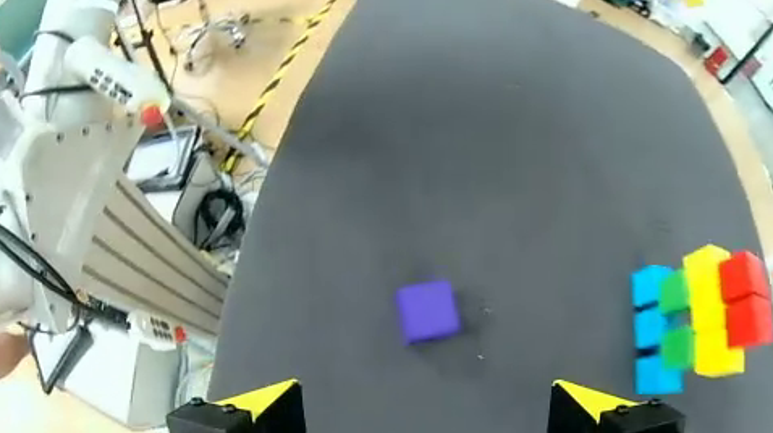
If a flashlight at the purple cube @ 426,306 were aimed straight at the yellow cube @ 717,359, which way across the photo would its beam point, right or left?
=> right
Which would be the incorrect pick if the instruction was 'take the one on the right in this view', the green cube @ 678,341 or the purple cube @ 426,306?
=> the purple cube
